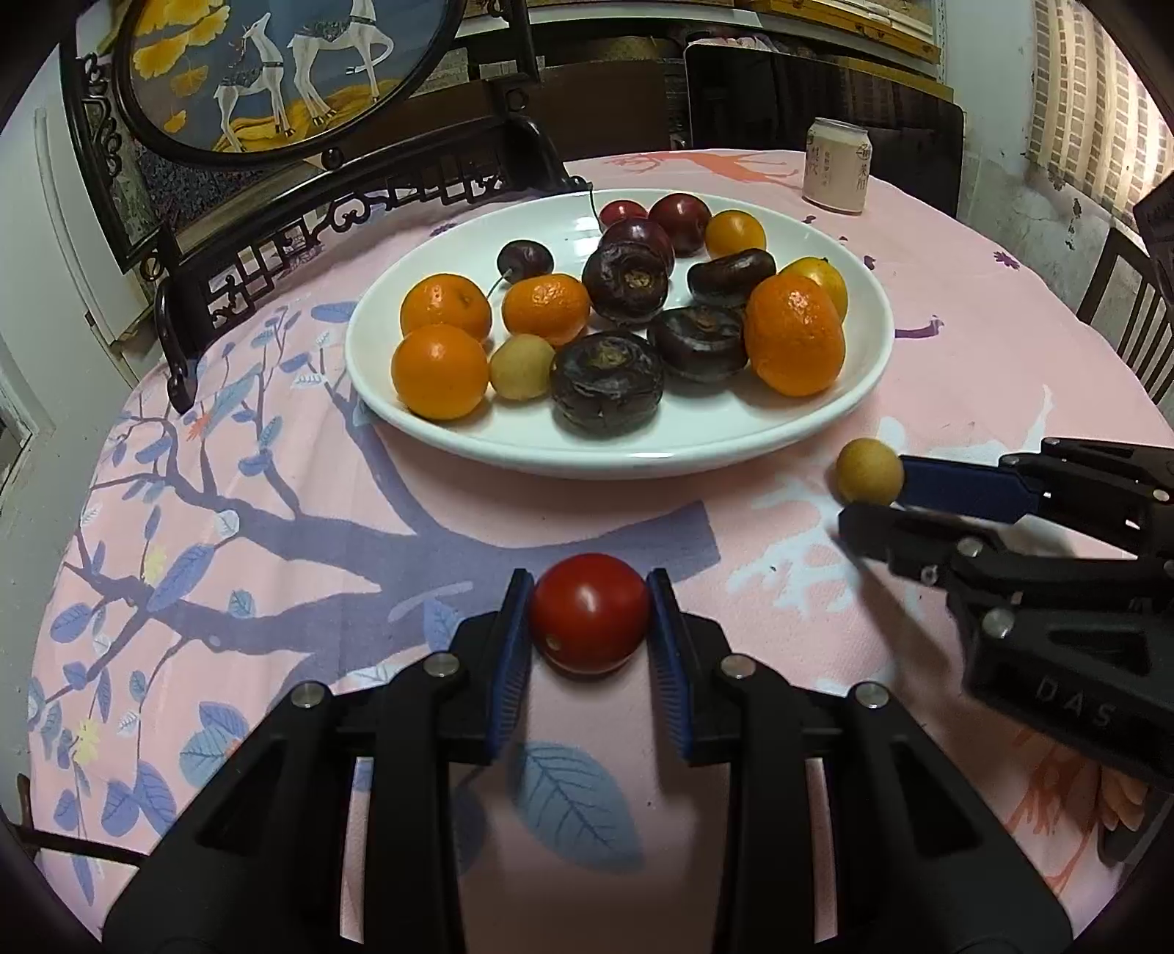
- distance from camera to the white plate near (703, 428): 15.6cm.
- grip width for the dark brown wrinkled fruit near (609, 376): 3.8cm.
- the red cherry tomato near (588, 604)/the dark brown wrinkled fruit near (609, 376) farther from lens: The dark brown wrinkled fruit.
